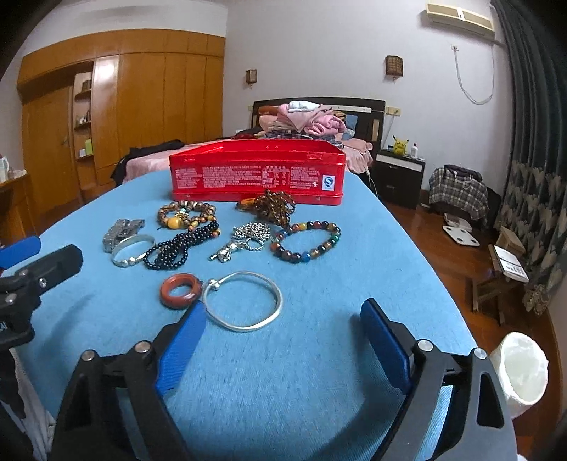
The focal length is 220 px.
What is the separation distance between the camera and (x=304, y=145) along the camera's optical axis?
0.439 meters

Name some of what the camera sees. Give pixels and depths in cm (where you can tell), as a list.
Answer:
- desk [319, 372]: 8.7 cm
- red tin [257, 174]: 26.2 cm
- silver bangle [245, 301]

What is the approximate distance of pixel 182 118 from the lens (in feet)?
9.176

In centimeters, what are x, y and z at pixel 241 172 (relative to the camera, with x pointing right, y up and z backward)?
(-5.3, 8.7, -26.2)

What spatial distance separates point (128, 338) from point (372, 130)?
249.9 cm

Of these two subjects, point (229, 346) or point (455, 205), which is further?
point (455, 205)

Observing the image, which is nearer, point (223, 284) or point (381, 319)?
point (381, 319)

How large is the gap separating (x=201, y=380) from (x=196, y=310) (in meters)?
0.035

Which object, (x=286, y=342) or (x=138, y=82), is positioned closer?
(x=286, y=342)

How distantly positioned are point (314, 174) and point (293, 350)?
0.212 metres

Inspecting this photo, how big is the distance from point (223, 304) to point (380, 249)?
0.463 ft

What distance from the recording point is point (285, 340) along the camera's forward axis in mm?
104

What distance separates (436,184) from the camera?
1611mm

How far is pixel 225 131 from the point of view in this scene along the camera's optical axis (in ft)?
11.348

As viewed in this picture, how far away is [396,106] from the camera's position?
69.08 inches

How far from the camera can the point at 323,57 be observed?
193.2 centimetres

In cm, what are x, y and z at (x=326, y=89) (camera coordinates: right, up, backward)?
(52.6, 184.5, -212.4)

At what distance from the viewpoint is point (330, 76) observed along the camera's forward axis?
79.43 inches
